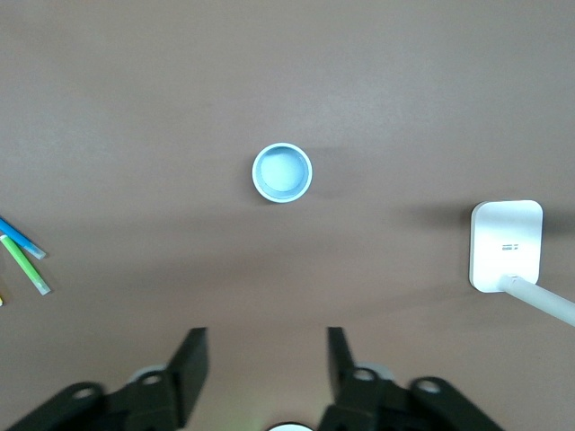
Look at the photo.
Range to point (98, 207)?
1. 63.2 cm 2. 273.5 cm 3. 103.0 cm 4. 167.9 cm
1.

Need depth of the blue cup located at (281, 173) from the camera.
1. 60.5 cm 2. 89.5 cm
1.

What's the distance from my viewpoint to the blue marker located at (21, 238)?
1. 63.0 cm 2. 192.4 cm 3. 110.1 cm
1.

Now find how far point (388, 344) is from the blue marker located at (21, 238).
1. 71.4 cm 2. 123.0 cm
1.

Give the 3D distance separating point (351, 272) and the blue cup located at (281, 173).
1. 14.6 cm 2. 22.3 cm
2.

